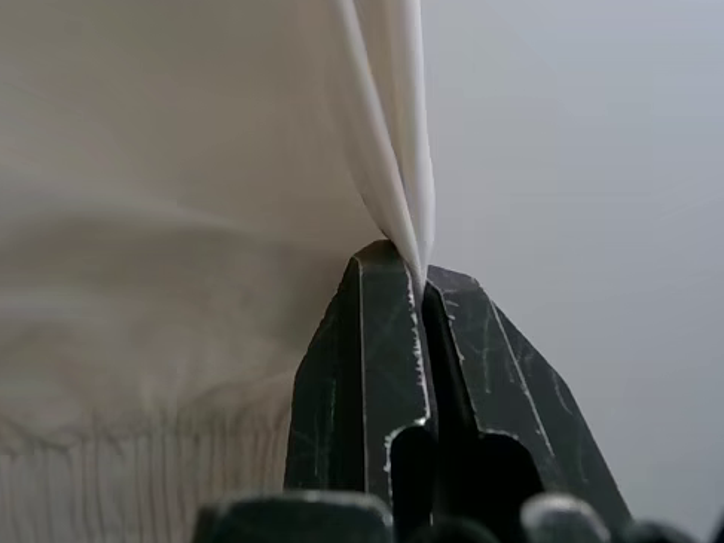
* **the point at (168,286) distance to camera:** 104 millimeters
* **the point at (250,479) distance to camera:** 102 millimeters
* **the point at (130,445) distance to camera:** 102 millimeters
